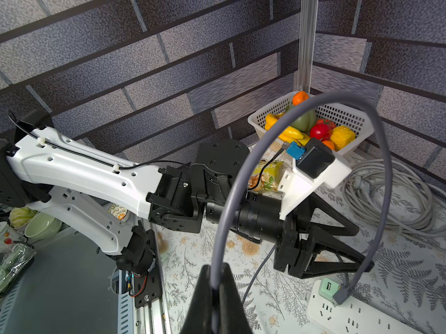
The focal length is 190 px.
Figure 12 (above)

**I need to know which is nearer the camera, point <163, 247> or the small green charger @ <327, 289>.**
small green charger @ <327, 289>

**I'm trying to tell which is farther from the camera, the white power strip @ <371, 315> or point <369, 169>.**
point <369, 169>

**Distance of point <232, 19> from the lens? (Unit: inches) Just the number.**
22.3

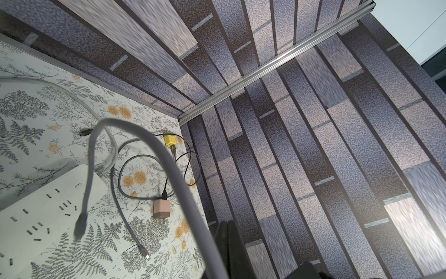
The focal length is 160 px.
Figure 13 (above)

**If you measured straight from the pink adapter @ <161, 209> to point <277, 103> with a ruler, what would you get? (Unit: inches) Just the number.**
23.3

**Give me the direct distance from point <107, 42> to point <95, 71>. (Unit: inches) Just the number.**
4.0

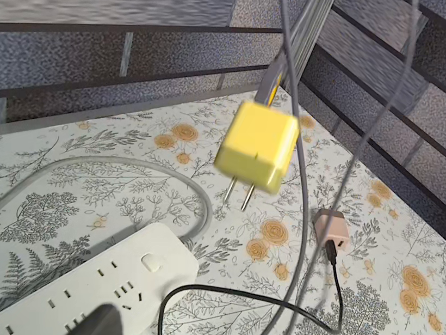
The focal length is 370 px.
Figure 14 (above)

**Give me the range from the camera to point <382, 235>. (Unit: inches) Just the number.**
22.1

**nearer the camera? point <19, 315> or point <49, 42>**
point <19, 315>

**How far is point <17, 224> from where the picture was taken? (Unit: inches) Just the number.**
16.6

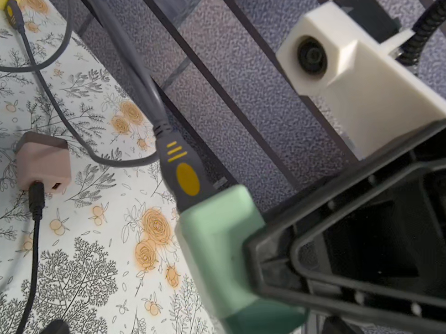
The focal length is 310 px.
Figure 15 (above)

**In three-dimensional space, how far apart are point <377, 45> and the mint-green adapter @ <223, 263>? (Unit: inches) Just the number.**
4.5

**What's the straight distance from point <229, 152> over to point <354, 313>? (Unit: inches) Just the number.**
17.6

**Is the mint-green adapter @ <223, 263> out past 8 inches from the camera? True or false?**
False.

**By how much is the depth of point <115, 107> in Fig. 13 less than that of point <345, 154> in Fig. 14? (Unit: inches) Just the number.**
8.4

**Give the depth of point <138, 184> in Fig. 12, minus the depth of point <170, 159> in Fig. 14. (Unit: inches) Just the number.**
-11.6

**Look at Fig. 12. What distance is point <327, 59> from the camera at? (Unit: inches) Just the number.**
26.2

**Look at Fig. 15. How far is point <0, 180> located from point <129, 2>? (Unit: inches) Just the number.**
13.9

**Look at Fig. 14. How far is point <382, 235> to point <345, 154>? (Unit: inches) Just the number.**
6.9

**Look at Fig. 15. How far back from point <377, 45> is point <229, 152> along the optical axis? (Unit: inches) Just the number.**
15.3

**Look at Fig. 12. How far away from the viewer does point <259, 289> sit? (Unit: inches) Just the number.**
17.4

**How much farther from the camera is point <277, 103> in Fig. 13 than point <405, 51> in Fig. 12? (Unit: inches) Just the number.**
9.1

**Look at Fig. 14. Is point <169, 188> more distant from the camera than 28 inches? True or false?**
False.

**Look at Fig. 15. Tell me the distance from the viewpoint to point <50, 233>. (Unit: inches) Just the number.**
10.0

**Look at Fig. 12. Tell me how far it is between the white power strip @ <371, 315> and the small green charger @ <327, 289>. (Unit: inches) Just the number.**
2.9

